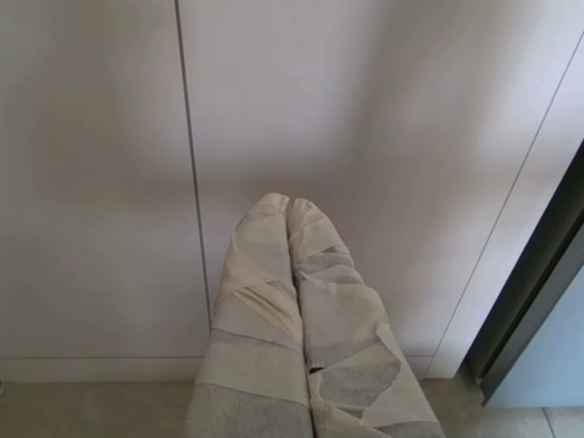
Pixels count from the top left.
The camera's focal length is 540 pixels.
Q: What is the true 3D distance from the spot at pixel (x=430, y=341) to the cupboard doors at (x=106, y=148) in m? Round it. Format: JSON
A: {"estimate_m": 0.73}
Q: Given the spot at pixel (x=200, y=152) and the spot at pixel (x=544, y=307), return the one farther from the camera. Format: JSON
A: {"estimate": "spot at pixel (x=544, y=307)"}
Q: Depth estimate for the cupboard doors at (x=106, y=148), please. Report lengths in m. Round it. Format: JSON
A: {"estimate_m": 0.70}
Q: Which of these two is further from the camera: the spot at pixel (x=142, y=279), the spot at pixel (x=543, y=412)? Format: JSON
A: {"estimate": "spot at pixel (x=543, y=412)"}
Q: What is the depth value of the spot at pixel (x=430, y=341) in m? Round it. Format: JSON
A: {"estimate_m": 1.09}
